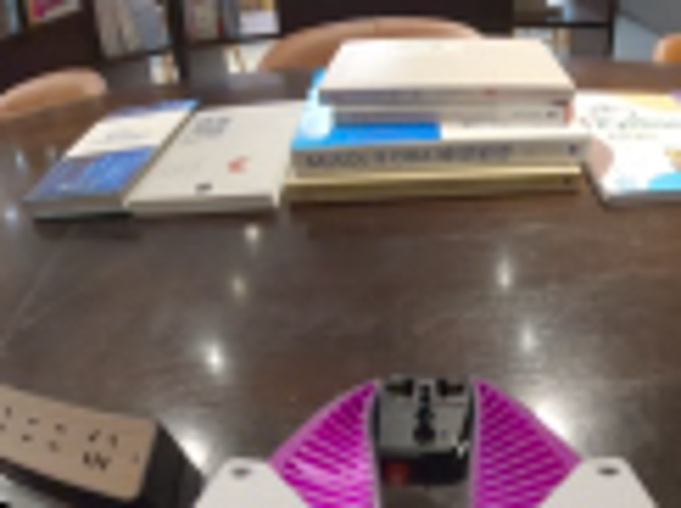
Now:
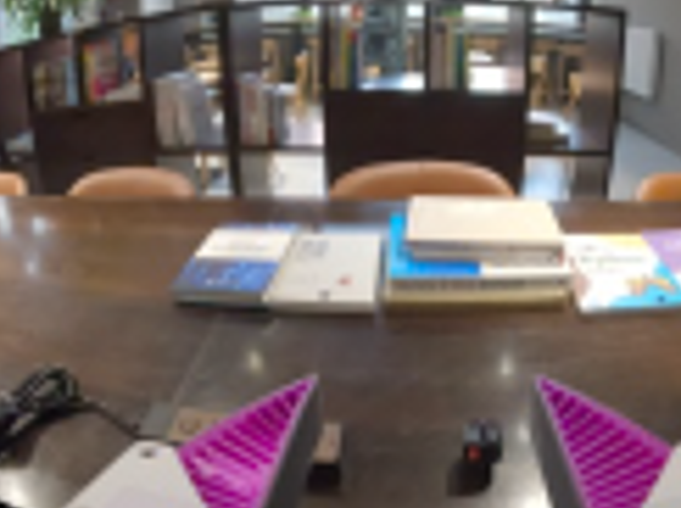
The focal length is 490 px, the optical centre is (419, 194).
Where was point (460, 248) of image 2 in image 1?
[407, 99]
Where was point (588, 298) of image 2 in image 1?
[614, 176]
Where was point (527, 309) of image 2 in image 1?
[520, 194]
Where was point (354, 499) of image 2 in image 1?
out of view
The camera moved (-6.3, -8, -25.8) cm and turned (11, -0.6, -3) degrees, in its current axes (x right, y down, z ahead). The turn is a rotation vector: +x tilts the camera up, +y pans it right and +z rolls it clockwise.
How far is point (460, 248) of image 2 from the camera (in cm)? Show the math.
Match in image 1: (407, 99)
Lens distortion: small
With the camera's turn undone = (407, 99) rotated by (-11, 0.6, 3) degrees = (415, 194)
Shift in y = 194 − 248 = -54 px
Pixels from centre = 194 − 194 = 0 px
Depth = (focal length × move down − pixels from centre × move ahead) ÷ shift = (490 × (-8) − 0 × (-25.8)) ÷ (-54) = (-3920 − 0) ÷ (-54) = -3920 ÷ (-54) = 72.6 cm
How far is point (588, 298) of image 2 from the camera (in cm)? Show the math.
Match in image 1: (614, 176)
Lens distortion: too large to triangulate
Depth by eye ≈ 69.3 cm
